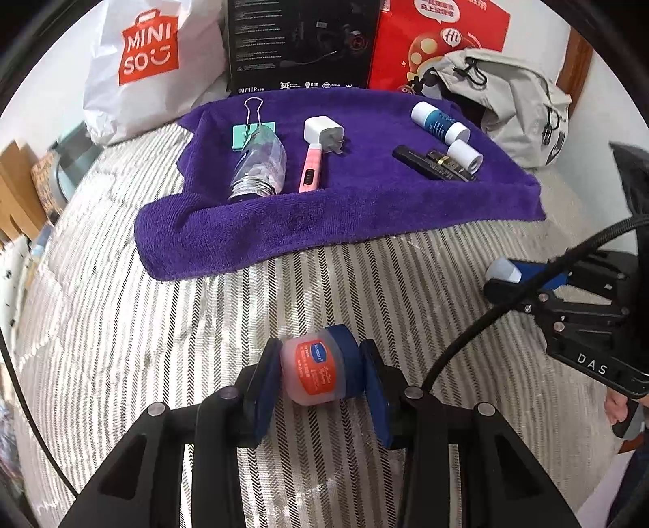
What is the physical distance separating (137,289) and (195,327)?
58mm

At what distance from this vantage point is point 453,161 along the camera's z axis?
211mm

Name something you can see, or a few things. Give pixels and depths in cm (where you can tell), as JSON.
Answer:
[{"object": "white shopping bag", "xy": [154, 57]}, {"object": "clear bottle", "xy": [260, 171]}, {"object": "pink pen-like stick", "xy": [311, 171], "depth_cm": 16.9}, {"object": "teal binder clip", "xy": [252, 130]}, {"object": "red bag", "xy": [442, 41]}, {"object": "small jar", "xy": [323, 372], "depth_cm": 10.2}]

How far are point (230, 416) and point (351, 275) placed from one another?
0.348 feet

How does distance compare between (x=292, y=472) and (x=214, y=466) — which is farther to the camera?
(x=292, y=472)

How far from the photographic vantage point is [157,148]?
0.748 ft

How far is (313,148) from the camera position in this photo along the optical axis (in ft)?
0.61

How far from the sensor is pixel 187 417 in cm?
6.8

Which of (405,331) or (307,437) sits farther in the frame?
(405,331)

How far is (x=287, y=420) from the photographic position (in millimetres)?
108

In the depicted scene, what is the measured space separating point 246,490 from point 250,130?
10.78 inches

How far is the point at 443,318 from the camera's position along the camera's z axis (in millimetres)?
140

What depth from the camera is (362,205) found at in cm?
14.2

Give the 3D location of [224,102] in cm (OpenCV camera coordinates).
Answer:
(-11.0, -20.3, 21.3)

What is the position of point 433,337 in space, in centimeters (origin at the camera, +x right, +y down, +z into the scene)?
(6.6, 3.3, 13.4)

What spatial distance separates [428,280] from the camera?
0.503 feet

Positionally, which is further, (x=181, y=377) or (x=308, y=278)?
(x=308, y=278)

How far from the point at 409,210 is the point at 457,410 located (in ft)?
0.41
